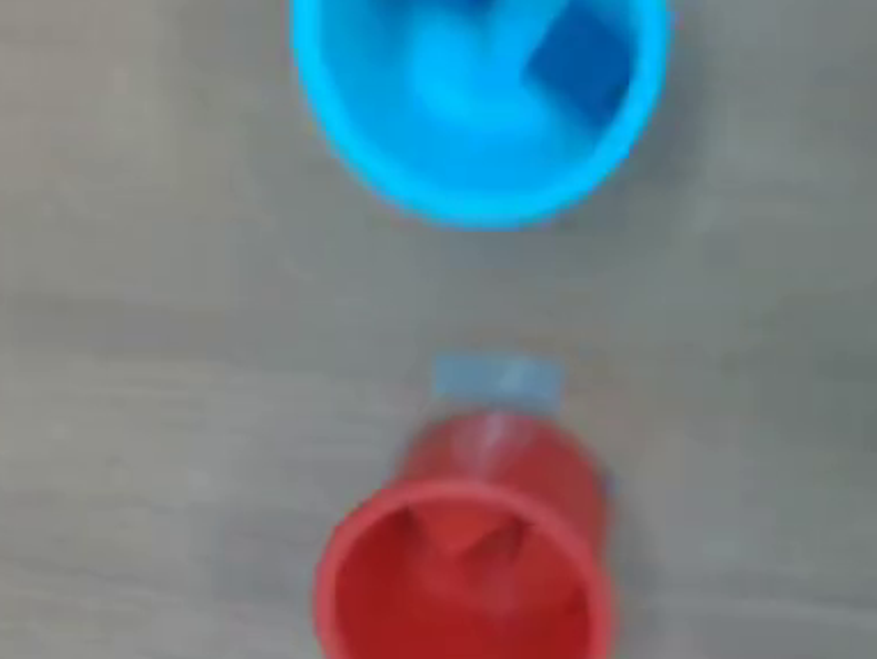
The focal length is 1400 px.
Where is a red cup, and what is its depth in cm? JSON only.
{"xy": [462, 605], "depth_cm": 51.2}
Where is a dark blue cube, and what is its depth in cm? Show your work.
Position in the image: (584, 53)
Opposite edges: (559, 100), (614, 26)
Span in pixels = sqrt((614 - 559)**2 + (100 - 26)**2) = 92 px
True span ~ 2.7 cm
Depth = focal length * true span / span in pixels = 1400 * 2.7 / 92 = 41.1 cm
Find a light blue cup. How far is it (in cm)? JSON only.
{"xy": [425, 99], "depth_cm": 43.5}
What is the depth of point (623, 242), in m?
0.462
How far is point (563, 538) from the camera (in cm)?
42.2
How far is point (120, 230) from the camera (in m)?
0.478
